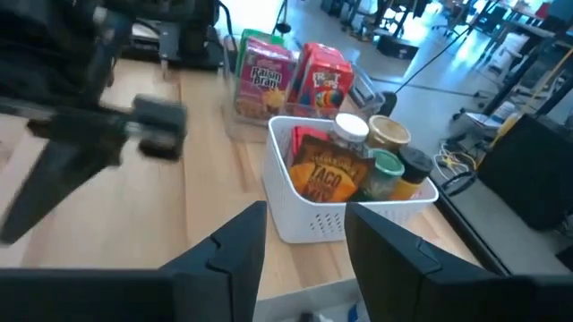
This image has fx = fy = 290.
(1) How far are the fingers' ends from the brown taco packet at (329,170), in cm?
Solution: 21.1 centimetres from the fingertips.
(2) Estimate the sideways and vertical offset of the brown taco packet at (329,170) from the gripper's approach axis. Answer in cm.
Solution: It's 3.8 centimetres to the right and 6.3 centimetres down in the gripper's frame.
